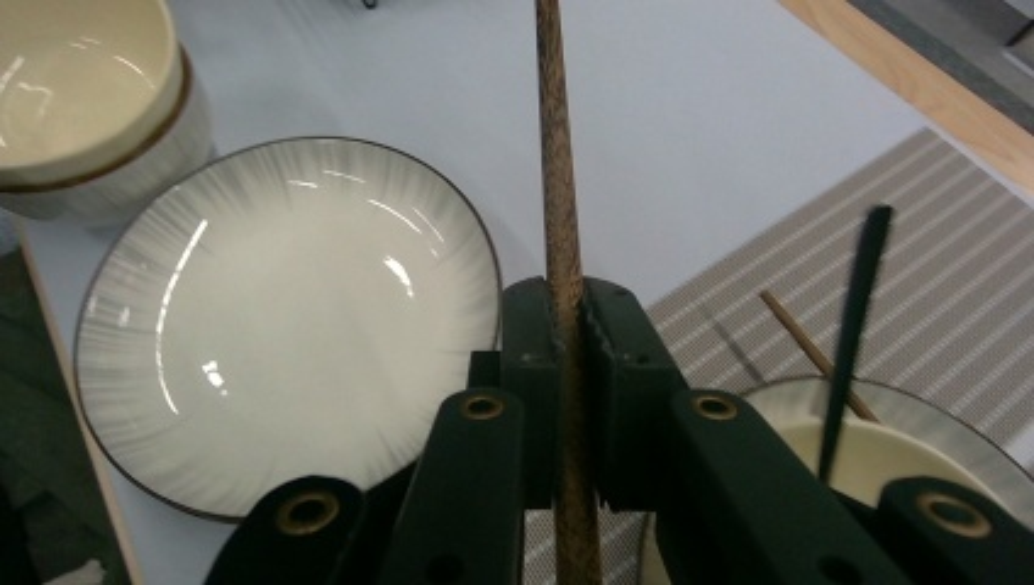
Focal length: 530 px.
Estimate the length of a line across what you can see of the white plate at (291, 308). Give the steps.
Physical size ≈ 17.8 cm
Edge pixels: (79, 373), (496, 271)
Apparent size = √((496 - 79)² + (373 - 271)²) = 429 px
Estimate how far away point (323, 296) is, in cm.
26.2
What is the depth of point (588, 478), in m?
0.084
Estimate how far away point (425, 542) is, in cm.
5.0
